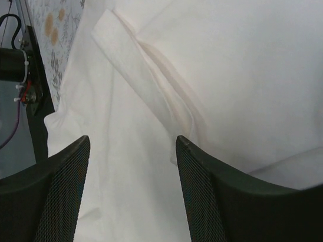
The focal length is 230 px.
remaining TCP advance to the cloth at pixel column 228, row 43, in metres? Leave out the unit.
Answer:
0.044
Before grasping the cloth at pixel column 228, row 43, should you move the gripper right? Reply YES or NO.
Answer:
YES.
